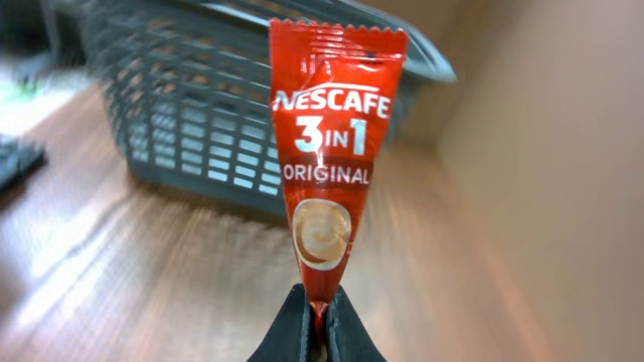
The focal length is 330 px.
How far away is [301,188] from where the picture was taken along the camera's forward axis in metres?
0.078

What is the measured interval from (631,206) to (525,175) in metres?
0.176

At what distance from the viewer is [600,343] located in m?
0.404

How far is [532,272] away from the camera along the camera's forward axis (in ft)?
1.697

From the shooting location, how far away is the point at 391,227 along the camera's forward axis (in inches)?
22.69

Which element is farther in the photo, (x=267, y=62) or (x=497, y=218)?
(x=497, y=218)

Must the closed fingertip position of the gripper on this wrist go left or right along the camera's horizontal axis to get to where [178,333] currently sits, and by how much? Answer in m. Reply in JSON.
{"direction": "left", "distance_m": 0.142}

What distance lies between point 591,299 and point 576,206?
0.424 feet

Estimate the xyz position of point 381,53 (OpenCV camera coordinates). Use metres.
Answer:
(0.015, -0.031, 0.079)

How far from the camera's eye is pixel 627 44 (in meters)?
0.459

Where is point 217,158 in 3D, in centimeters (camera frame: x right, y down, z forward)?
(-13.3, -2.8, 42.8)

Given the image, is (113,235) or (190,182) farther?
(190,182)

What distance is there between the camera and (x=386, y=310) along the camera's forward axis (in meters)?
0.438

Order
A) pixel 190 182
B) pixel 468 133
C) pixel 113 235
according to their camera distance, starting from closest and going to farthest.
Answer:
pixel 113 235 → pixel 190 182 → pixel 468 133

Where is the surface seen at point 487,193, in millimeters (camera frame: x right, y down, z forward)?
(340, 27, 656)

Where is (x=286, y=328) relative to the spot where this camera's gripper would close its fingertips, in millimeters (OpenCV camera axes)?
(-6, -4, -28)

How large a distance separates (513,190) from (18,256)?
0.720 metres

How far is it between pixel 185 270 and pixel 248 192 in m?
0.133

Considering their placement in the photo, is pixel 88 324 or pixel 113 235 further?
pixel 113 235

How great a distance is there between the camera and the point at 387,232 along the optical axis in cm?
56.1

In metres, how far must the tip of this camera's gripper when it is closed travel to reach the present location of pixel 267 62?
0.295

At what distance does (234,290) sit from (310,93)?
0.356 m

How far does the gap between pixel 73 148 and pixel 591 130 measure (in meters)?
0.765

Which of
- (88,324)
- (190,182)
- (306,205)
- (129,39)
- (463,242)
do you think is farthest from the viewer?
(463,242)

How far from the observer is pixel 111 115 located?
40.6 cm

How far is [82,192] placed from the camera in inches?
16.60

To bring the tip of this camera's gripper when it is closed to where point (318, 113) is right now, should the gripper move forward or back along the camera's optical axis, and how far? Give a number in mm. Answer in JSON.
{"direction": "back", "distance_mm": 17}
